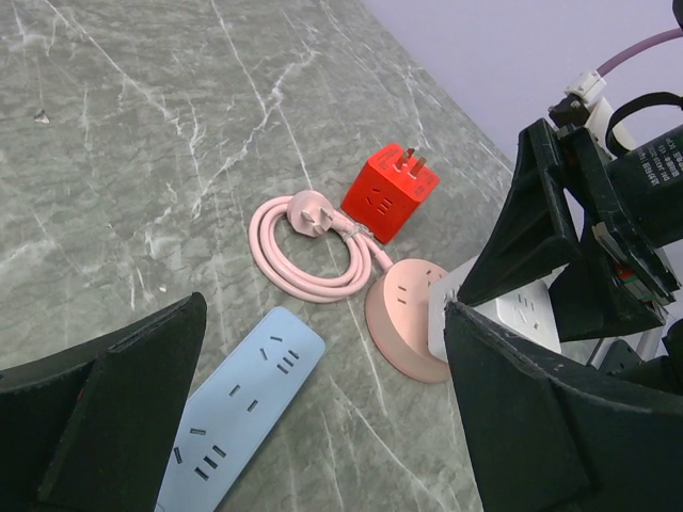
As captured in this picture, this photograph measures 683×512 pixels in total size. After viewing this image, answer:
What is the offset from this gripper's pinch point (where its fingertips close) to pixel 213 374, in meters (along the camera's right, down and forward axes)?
(-0.062, 0.045, 0.075)

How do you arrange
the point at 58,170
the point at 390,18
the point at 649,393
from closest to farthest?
the point at 649,393 < the point at 58,170 < the point at 390,18

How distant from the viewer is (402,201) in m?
0.360

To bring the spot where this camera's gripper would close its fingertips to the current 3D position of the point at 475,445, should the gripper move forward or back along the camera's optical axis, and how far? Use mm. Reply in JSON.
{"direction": "back", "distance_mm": 36}

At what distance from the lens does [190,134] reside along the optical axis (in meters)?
0.358

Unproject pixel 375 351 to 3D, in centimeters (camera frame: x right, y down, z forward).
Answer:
(2.7, 7.1, 32.1)

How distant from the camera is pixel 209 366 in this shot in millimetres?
254

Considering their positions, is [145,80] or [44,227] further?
[145,80]

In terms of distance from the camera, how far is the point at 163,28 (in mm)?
429

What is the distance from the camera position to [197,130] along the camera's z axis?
1.199ft

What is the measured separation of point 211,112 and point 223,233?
14.1 centimetres

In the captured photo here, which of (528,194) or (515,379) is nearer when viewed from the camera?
(515,379)

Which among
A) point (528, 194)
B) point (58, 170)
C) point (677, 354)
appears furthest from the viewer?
point (677, 354)

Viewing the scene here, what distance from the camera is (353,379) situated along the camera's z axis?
29.8 centimetres

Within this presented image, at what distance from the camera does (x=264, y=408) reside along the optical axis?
8.96 inches

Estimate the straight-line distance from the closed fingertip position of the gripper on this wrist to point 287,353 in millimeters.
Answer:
114

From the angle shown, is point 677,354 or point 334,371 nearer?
point 334,371

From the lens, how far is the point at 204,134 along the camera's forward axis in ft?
1.202

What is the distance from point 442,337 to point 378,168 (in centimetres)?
15.7

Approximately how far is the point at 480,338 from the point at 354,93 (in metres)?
0.497

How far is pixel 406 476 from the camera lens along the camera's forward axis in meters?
0.275

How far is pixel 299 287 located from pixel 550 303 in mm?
174

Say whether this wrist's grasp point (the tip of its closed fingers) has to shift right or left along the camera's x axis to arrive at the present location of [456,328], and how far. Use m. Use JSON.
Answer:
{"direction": "right", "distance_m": 0.043}

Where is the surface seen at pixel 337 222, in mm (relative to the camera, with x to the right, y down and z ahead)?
(-2, -31, 362)

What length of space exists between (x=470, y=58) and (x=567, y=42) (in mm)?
148

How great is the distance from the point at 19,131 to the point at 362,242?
0.262m

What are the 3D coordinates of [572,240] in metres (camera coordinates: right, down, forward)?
(0.116, -0.009, 0.208)
